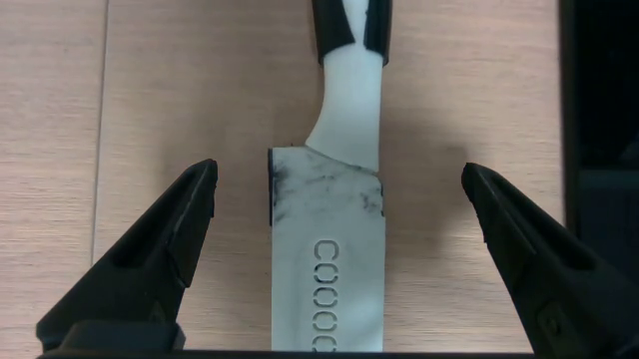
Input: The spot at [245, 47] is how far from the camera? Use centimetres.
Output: 14.3
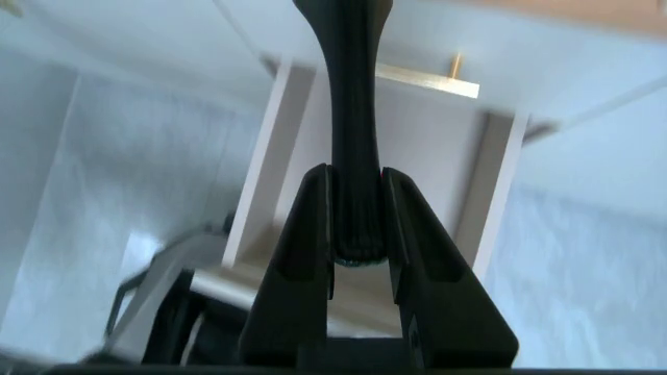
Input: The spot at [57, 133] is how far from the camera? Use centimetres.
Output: 111.0
